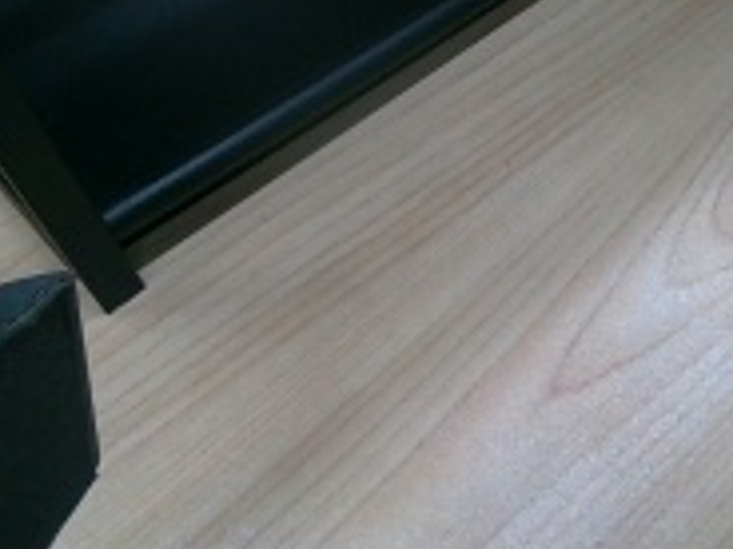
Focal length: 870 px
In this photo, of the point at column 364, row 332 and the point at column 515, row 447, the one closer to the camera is the point at column 515, row 447.
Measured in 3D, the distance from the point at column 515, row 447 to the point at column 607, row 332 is 0.025 m.
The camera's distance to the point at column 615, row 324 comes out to 0.135 m.
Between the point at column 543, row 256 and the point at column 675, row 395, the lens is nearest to the point at column 675, row 395.
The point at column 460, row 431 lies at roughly 0.129 m from the camera.
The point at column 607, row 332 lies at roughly 0.135 m from the camera.
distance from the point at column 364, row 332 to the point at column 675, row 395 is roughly 0.052 m
